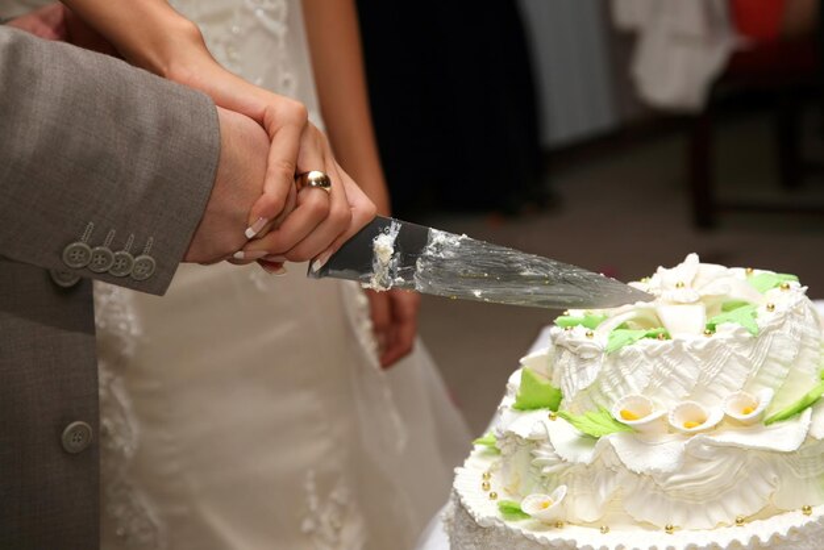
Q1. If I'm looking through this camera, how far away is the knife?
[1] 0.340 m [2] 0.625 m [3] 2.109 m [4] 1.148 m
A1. 4

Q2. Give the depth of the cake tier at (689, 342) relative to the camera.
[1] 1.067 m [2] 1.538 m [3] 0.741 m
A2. 1

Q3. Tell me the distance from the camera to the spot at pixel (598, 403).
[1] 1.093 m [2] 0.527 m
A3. 1

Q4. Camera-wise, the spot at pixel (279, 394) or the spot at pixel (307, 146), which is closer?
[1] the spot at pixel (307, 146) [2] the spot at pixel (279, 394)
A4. 1

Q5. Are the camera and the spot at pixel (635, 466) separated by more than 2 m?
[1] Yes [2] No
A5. 2

